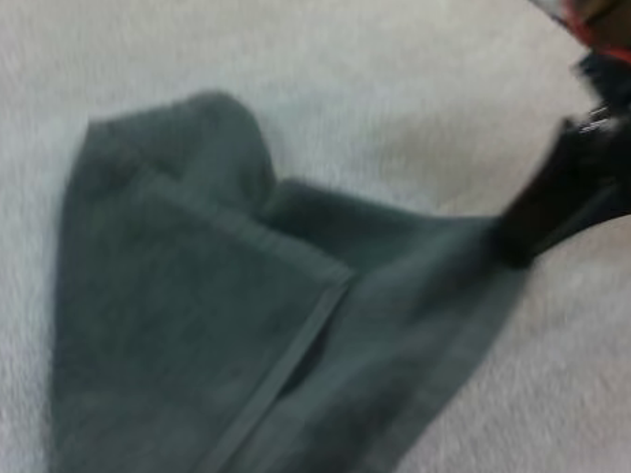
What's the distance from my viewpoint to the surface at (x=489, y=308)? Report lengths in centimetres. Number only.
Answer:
45
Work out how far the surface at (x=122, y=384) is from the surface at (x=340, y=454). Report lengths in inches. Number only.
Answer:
4
